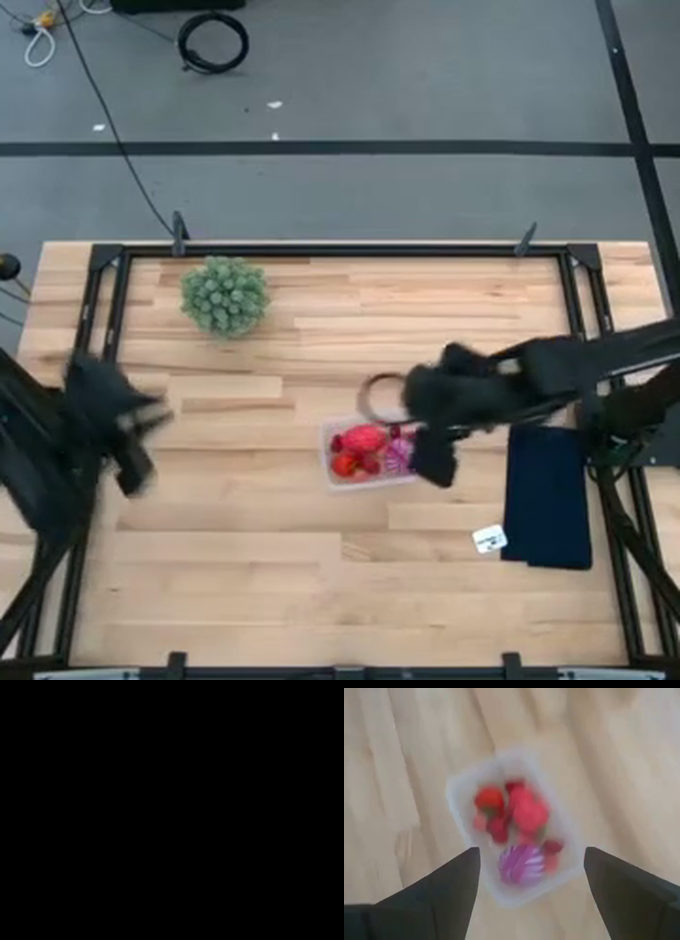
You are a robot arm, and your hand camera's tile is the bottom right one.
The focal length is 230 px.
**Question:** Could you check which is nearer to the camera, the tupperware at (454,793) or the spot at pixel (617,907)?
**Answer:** the spot at pixel (617,907)

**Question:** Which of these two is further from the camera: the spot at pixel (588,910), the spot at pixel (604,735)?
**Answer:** the spot at pixel (604,735)

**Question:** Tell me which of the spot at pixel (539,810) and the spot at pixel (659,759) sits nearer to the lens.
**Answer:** the spot at pixel (539,810)

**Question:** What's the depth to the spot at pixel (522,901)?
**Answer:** approx. 28.2 cm

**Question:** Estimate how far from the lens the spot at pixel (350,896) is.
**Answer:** approx. 30.2 cm

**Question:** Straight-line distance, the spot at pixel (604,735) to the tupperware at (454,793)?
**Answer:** approx. 22.8 cm

